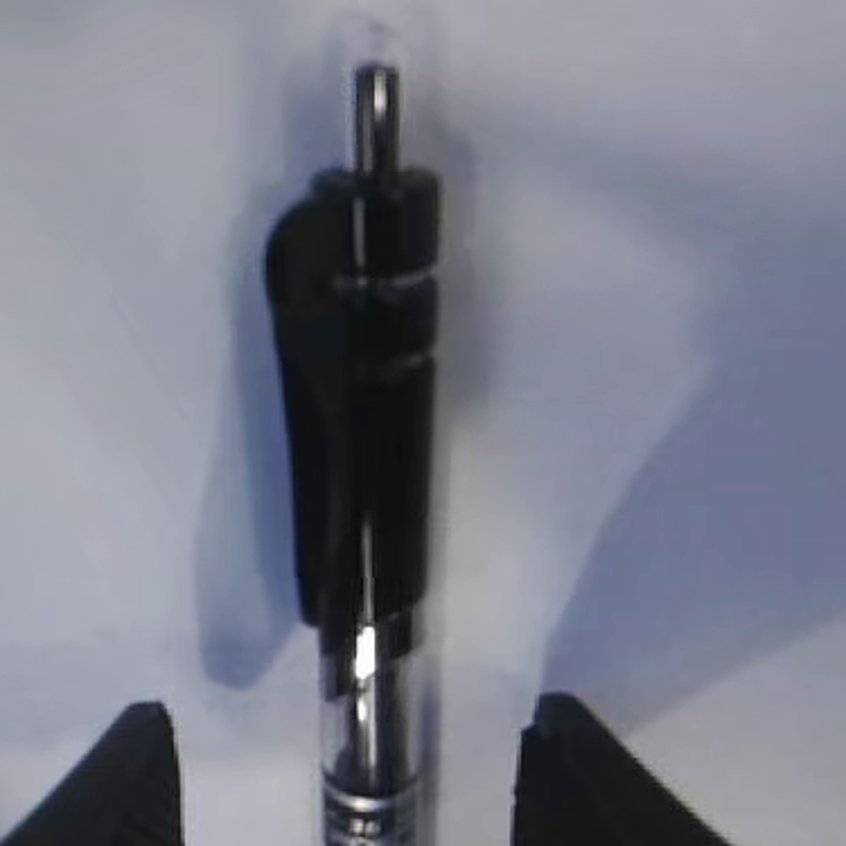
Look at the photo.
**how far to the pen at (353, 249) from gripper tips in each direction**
Right by 1 mm, then up by 54 mm, then back by 5 mm.

